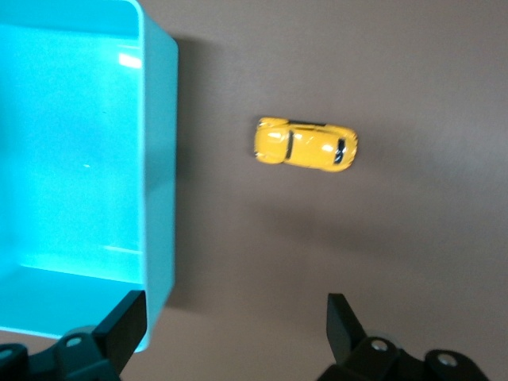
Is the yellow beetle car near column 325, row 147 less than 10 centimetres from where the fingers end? No
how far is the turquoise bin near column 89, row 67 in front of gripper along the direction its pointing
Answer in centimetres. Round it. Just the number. 19
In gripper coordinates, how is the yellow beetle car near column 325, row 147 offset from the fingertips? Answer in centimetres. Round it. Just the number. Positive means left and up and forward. (-8, 10, 15)
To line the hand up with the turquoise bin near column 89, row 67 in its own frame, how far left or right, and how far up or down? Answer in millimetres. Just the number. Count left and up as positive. (174, 186)
